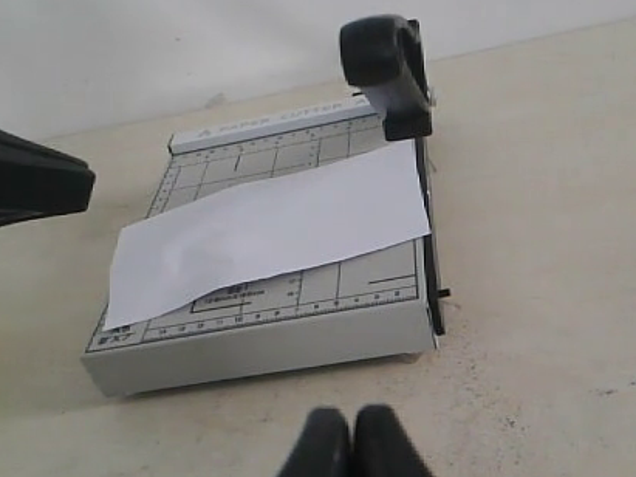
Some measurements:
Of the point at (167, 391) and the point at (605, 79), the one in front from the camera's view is the point at (167, 391).
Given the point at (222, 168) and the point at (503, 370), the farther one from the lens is the point at (222, 168).
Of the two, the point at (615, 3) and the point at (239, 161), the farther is the point at (615, 3).
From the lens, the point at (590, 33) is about 62.1 centimetres away.
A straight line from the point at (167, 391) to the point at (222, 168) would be 17.1 centimetres long.
